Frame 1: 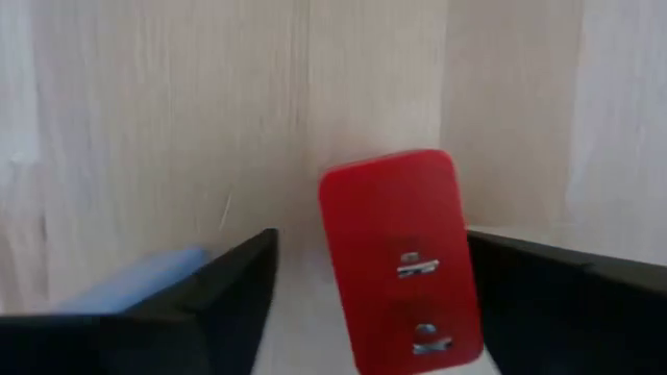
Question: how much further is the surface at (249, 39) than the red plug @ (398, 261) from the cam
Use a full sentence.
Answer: Depth-wise, the surface at (249, 39) exceeds the red plug @ (398, 261) by 4.4 centimeters.

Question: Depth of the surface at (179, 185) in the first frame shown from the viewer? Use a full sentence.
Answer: The surface at (179, 185) in the first frame shown has a depth from the camera of 12.1 centimeters.

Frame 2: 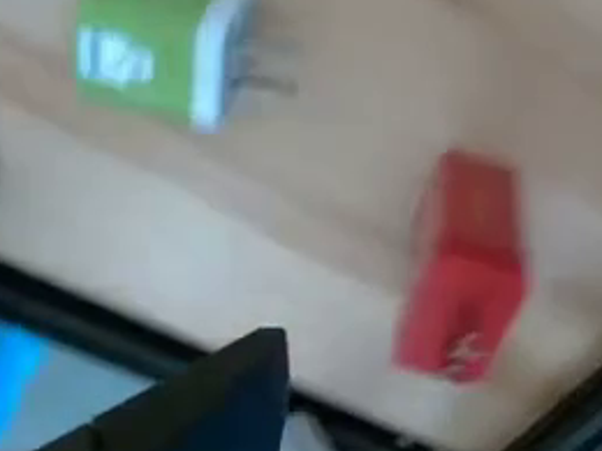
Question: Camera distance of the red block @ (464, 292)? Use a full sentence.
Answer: Looking through the camera, the red block @ (464, 292) is about 20.7 centimeters away.

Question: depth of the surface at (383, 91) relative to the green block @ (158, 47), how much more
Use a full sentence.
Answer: The front-to-back separation from the green block @ (158, 47) back to the surface at (383, 91) is 3.0 centimeters.

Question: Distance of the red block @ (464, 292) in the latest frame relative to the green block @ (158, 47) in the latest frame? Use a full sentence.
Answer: The distance separating the green block @ (158, 47) in the latest frame and the red block @ (464, 292) in the latest frame is roughly 10.3 centimeters.

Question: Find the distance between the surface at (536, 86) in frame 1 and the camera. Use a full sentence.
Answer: Looking through the camera, the surface at (536, 86) in frame 1 is about 11.8 centimeters away.

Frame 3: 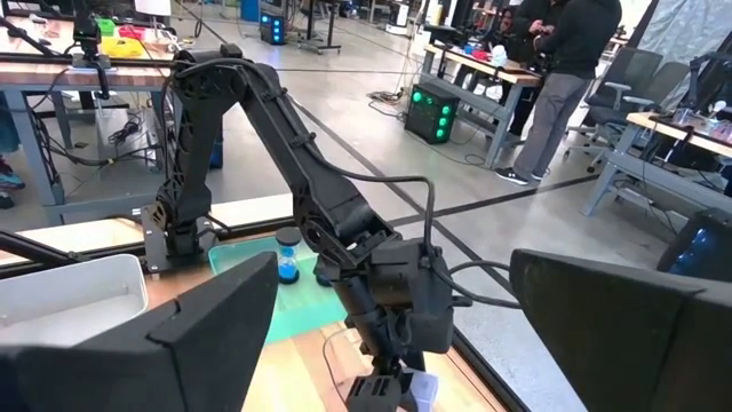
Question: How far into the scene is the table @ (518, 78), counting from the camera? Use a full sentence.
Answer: Looking through the camera, the table @ (518, 78) is about 305.6 centimeters away.

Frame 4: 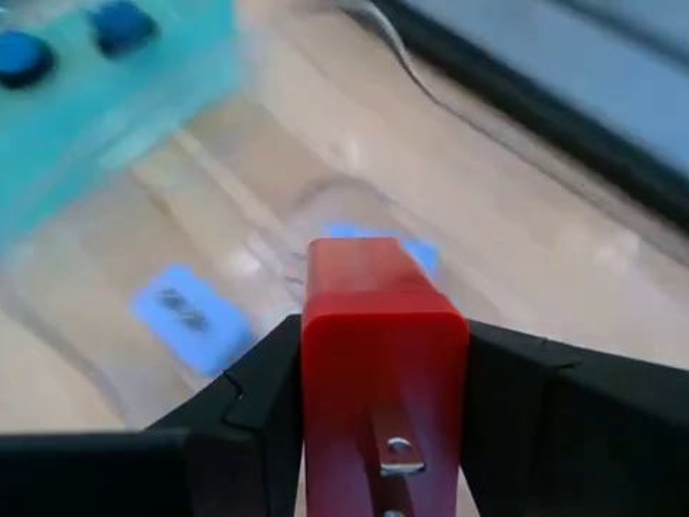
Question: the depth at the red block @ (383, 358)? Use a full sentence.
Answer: The camera sees the red block @ (383, 358) at a depth of 7.7 centimeters.

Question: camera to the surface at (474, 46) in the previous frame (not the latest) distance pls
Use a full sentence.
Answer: Relative to the camera, the surface at (474, 46) in the previous frame (not the latest) sits at a depth of 363.9 centimeters.

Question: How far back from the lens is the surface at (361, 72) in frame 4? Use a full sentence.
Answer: Looking through the camera, the surface at (361, 72) in frame 4 is about 31.3 centimeters away.

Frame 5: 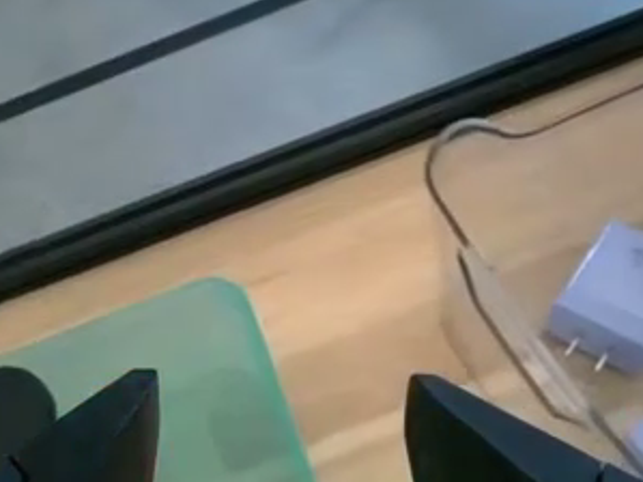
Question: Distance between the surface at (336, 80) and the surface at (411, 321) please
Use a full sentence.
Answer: The direct distance between the surface at (336, 80) and the surface at (411, 321) works out to 138.5 centimeters.

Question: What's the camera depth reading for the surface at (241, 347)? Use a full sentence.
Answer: The scene depth at the surface at (241, 347) is 31.0 centimeters.

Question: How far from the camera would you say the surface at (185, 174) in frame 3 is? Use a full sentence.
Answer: As far as I can tell, the surface at (185, 174) in frame 3 is 57.5 centimeters from the camera.

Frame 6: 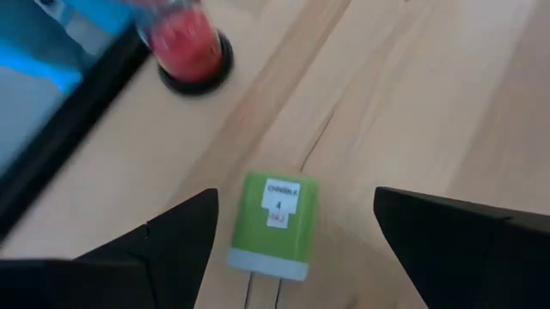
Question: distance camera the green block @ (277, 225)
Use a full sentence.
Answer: From the viewpoint of this photo, the green block @ (277, 225) is 11.1 centimeters away.

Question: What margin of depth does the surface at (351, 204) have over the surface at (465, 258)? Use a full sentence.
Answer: Compared with the surface at (465, 258), the surface at (351, 204) is farther from the lens by 7.7 centimeters.

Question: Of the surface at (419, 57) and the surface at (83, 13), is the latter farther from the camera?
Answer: yep

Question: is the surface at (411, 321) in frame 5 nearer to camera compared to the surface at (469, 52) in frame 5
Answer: yep

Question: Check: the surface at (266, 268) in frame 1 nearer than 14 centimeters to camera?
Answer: yep

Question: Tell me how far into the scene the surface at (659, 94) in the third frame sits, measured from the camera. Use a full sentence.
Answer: The range from the camera to the surface at (659, 94) in the third frame is 353.2 centimeters.

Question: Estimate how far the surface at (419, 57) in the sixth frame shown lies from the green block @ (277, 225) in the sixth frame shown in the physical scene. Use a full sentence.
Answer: Going straight from the green block @ (277, 225) in the sixth frame shown to the surface at (419, 57) in the sixth frame shown covers 12.9 centimeters.

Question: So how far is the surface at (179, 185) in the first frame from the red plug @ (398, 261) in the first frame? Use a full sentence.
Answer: The segment joining the surface at (179, 185) in the first frame and the red plug @ (398, 261) in the first frame has a length of 8.6 centimeters.

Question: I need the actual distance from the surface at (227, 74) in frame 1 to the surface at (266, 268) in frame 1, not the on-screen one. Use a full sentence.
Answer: The distance separating the surface at (227, 74) in frame 1 and the surface at (266, 268) in frame 1 is roughly 6.8 centimeters.

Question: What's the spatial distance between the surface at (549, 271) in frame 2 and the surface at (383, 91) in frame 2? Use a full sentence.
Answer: The direct distance between the surface at (549, 271) in frame 2 and the surface at (383, 91) in frame 2 works out to 9.1 centimeters.

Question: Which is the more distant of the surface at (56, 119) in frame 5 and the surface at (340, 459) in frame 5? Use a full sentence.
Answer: Comparing how far the surface at (56, 119) in frame 5 and the surface at (340, 459) in frame 5 are from the camera, the farther is the surface at (56, 119) in frame 5.

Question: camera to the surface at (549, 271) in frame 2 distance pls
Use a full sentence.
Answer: Looking through the camera, the surface at (549, 271) in frame 2 is about 26.0 centimeters away.

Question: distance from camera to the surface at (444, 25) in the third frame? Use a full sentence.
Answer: The distance between the camera and the surface at (444, 25) in the third frame comes out to 401.7 centimeters.

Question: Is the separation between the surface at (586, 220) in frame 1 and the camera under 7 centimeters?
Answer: nope

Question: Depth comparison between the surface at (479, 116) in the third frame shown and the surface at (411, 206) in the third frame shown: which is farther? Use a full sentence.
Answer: Of the surface at (479, 116) in the third frame shown and the surface at (411, 206) in the third frame shown, the one with the larger depth is the surface at (479, 116) in the third frame shown.

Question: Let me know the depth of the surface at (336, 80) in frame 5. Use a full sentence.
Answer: Seen from the camera, the surface at (336, 80) in frame 5 lies at a depth of 168.3 centimeters.

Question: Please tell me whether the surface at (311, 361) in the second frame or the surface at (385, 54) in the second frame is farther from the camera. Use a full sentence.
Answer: From the camera's viewpoint, the farther of the surface at (311, 361) in the second frame and the surface at (385, 54) in the second frame is the surface at (311, 361) in the second frame.

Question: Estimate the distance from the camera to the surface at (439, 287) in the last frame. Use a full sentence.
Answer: From where the picture was taken, the surface at (439, 287) in the last frame is about 7.3 centimeters away.

